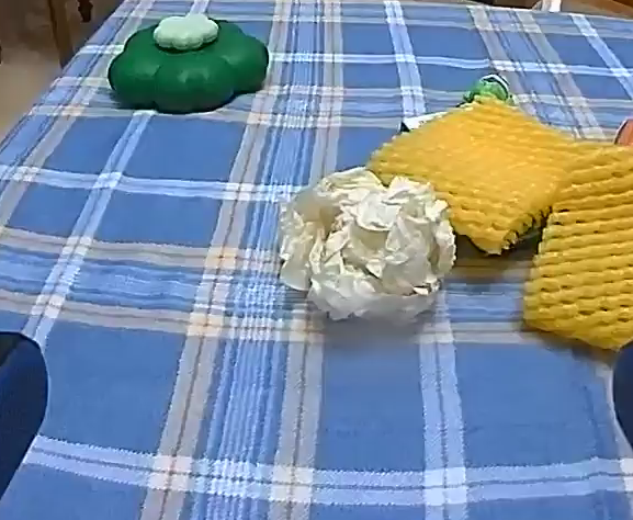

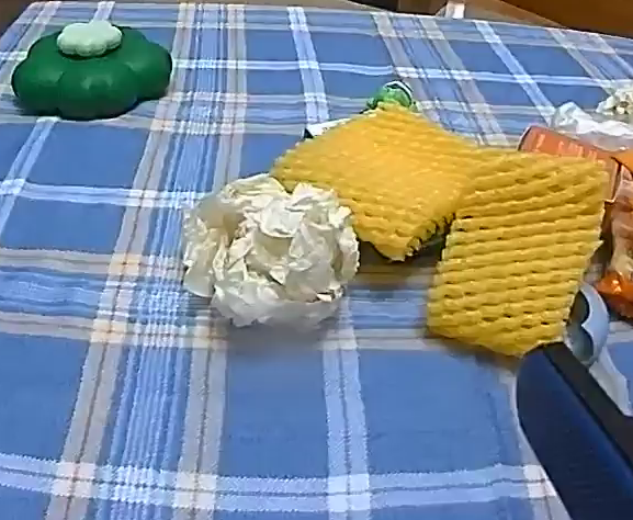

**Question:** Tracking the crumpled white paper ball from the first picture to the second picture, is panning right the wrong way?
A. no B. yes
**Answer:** B

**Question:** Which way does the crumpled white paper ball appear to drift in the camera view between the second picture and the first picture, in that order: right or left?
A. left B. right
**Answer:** B

